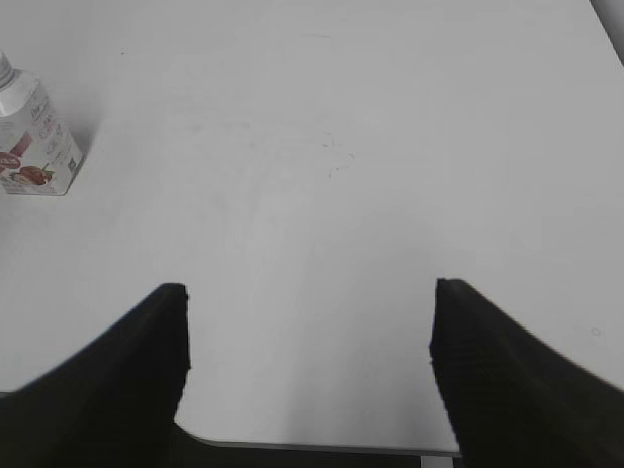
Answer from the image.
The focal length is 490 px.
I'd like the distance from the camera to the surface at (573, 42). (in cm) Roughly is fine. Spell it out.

fifty-five centimetres

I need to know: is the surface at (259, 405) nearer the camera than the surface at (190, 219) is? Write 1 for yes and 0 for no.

1

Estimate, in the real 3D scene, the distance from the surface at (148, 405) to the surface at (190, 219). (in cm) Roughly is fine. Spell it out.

thirty-four centimetres

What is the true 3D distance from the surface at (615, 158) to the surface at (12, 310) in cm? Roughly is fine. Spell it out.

fifty-two centimetres

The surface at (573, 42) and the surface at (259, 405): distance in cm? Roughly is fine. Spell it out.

fifty-one centimetres

